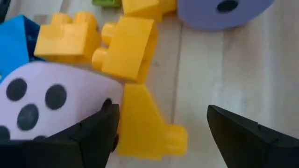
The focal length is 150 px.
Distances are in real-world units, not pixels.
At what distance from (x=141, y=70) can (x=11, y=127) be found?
107 mm

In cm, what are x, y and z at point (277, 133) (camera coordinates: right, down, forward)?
(5.6, 2.1, 6.6)

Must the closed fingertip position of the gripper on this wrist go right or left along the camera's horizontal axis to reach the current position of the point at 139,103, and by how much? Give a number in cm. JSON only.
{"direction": "left", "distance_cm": 1.9}

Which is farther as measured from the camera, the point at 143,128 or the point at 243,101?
the point at 243,101

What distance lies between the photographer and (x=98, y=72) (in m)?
0.183

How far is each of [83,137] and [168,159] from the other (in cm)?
11.0

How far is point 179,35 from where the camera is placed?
0.174 m

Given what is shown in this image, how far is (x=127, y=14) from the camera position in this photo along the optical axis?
0.162 meters

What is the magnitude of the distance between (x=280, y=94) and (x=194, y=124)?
84mm

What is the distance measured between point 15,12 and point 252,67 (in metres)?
0.337

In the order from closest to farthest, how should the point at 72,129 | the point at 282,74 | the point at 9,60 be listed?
the point at 72,129 < the point at 282,74 < the point at 9,60

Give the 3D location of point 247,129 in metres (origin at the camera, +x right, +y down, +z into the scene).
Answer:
(0.045, 0.020, 0.069)

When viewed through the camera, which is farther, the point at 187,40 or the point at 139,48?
the point at 187,40

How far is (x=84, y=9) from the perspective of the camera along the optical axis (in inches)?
8.29

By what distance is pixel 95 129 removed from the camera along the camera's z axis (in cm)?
7.1

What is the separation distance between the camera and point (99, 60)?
0.521ft

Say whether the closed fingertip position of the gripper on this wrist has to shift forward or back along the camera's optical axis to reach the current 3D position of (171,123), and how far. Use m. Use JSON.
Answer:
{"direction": "forward", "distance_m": 0.045}

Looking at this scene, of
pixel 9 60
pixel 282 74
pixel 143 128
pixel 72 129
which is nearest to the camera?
pixel 72 129

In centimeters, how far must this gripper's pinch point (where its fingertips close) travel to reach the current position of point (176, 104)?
5.2

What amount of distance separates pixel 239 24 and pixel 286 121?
100 mm

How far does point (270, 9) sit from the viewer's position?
0.160 m

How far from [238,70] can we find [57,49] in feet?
0.632

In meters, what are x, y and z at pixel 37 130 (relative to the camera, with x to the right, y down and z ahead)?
(-0.071, 0.029, 0.095)

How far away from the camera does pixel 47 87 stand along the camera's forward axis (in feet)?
0.321

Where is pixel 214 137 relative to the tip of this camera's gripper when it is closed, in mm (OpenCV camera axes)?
(31, 16, -12)

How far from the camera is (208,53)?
16.3 cm
